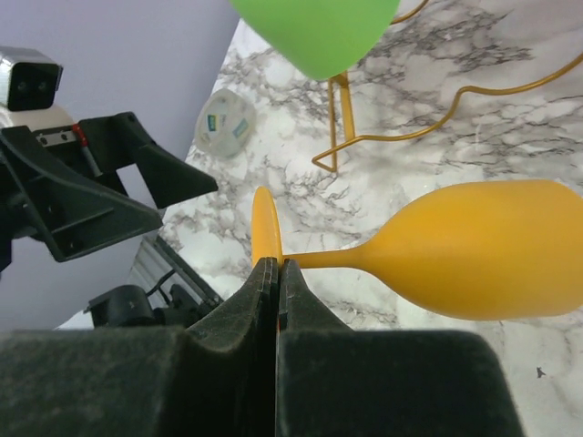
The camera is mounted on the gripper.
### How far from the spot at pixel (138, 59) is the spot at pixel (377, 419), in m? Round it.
0.75 m

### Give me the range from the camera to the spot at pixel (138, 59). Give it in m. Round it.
0.65 m

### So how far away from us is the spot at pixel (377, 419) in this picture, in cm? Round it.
3 cm

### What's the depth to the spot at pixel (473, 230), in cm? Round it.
17 cm

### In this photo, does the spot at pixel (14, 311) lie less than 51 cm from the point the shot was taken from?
No

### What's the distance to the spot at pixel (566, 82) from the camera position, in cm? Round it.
28 cm

